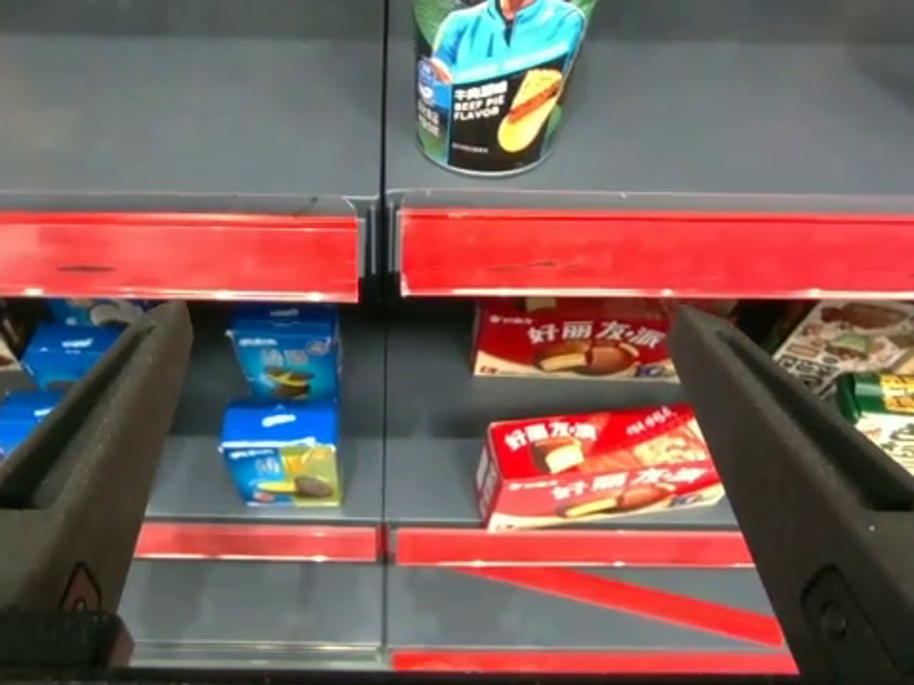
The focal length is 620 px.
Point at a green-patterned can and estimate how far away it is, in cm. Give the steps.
Pixel: (499, 46)
Edges: (417, 87), (564, 87)
Size in pixels = 564 - 417 = 147 px
Physical size ≈ 6.1 cm
Depth = focal length · physical size / size in pixels = 620 · 6.1 / 147 = 25.7 cm
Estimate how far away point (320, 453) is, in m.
0.51
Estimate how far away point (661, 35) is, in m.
0.35
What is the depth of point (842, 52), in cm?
33.8
